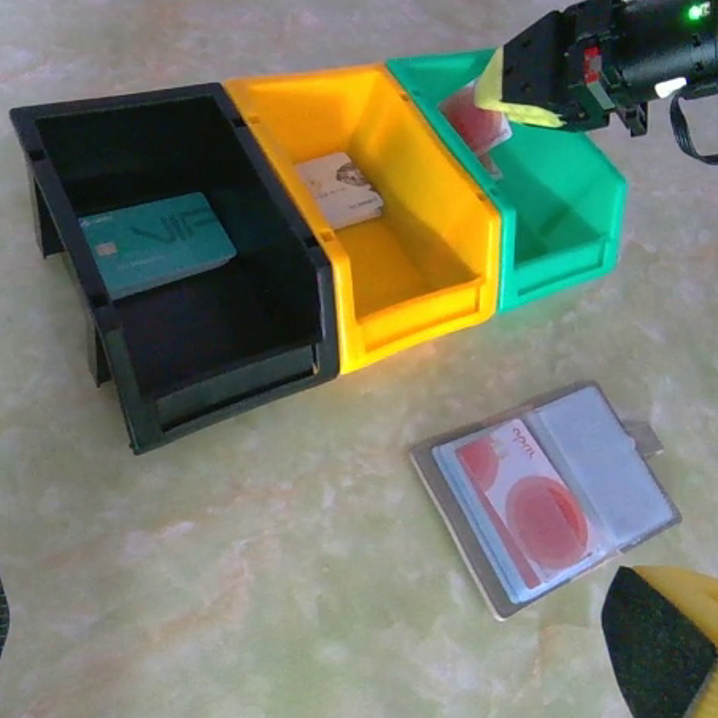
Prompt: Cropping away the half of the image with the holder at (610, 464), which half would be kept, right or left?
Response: left

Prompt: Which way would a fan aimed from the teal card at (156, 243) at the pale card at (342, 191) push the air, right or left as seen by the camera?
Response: right

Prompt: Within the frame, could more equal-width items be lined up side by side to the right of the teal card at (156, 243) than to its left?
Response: yes

